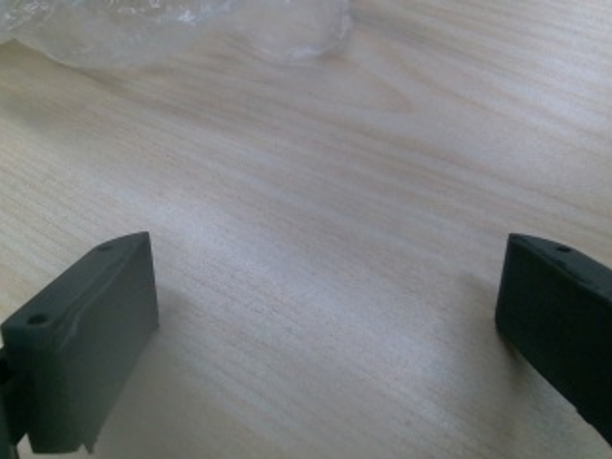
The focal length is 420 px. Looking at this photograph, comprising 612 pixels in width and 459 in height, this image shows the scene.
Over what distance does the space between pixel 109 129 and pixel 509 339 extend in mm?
133

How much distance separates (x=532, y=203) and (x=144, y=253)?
0.355 feet

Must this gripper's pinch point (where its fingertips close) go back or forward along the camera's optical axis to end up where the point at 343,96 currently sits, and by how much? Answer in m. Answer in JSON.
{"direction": "forward", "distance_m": 0.031}

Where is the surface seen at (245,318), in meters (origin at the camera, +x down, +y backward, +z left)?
(0.023, -0.105, 0.015)

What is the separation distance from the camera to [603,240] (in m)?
0.119

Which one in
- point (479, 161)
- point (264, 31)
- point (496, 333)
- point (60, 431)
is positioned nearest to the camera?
point (60, 431)

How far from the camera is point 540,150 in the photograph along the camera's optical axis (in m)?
0.134

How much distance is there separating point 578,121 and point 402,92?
58mm

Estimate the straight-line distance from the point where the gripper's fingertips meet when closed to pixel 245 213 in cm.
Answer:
2.6

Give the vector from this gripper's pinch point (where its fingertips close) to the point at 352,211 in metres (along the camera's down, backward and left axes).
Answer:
(-0.012, -0.008, -0.009)

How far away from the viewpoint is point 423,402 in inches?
3.81

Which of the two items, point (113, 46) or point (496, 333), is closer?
point (496, 333)

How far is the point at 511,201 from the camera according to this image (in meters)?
0.124

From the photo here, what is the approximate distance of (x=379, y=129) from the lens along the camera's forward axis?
0.448ft

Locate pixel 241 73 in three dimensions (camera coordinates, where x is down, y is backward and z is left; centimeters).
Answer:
(-5.6, -14.8, 2.3)

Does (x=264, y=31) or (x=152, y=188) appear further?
(x=264, y=31)

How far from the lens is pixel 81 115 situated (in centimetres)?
13.7

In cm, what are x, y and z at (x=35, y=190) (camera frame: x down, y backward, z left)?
(-1.2, -12.2, 8.2)

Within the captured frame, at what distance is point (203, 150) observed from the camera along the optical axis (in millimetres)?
131

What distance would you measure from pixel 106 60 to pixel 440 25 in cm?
12.7

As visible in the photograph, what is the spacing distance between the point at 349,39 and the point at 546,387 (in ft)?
0.428

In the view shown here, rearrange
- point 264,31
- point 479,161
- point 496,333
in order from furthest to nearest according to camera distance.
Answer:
point 264,31 > point 479,161 > point 496,333

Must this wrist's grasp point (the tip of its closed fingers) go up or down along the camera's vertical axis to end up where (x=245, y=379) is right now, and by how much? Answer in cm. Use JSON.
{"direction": "down", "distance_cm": 2.9}

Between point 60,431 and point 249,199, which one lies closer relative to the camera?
point 60,431

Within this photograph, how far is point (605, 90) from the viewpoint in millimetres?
148

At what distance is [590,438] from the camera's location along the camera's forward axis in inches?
3.60

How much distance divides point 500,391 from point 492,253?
0.119ft
